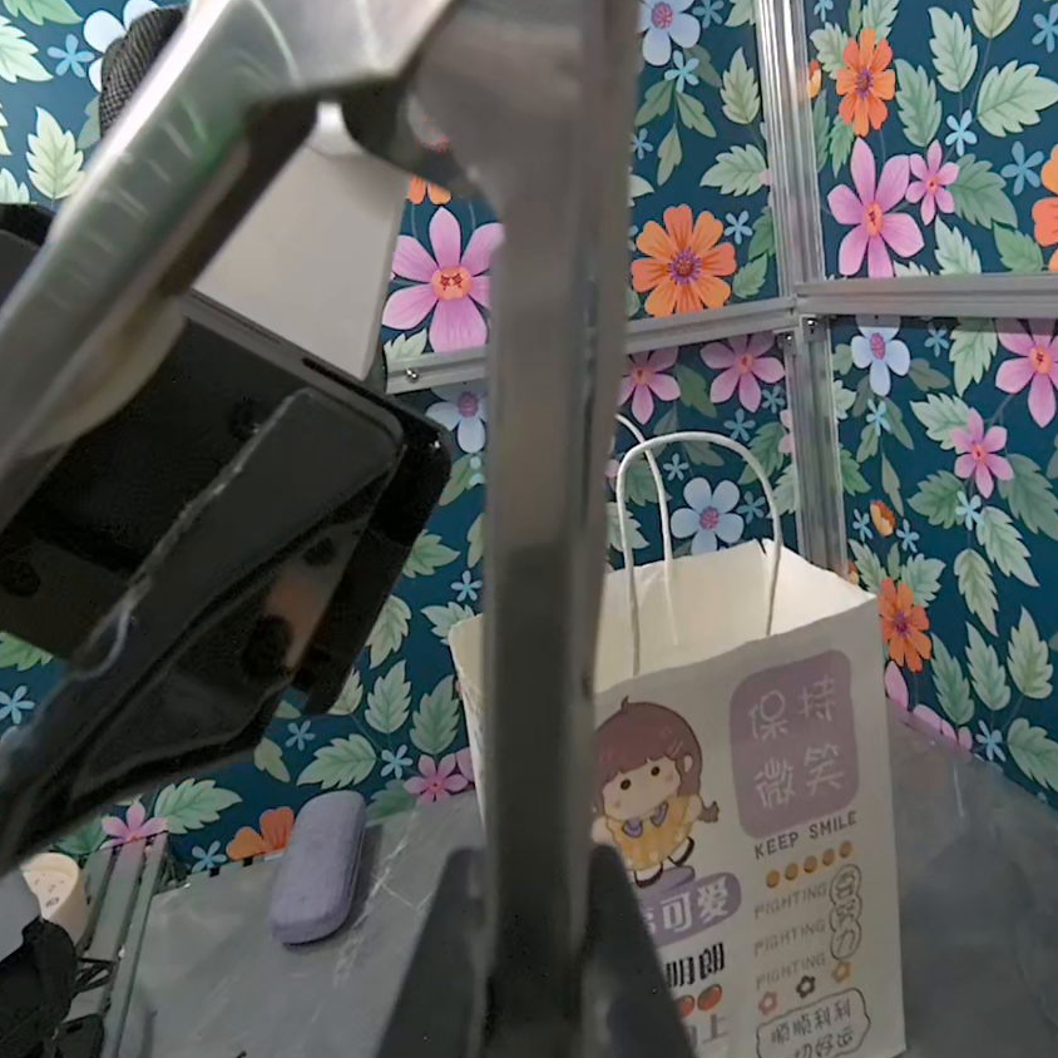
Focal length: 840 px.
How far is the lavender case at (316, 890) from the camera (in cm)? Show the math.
Actual size ≈ 12.8 cm
Endpoints: (300, 947), (345, 790)
Size in pixels = sqrt((345 - 300)^2 + (947 - 790)^2) = 163 px
Distance from the camera = focal length * actual size / size in pixels = 840 * 12.8 / 163 = 66.0 cm
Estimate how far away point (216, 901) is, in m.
0.715
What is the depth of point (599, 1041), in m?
0.069
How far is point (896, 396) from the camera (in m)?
0.809
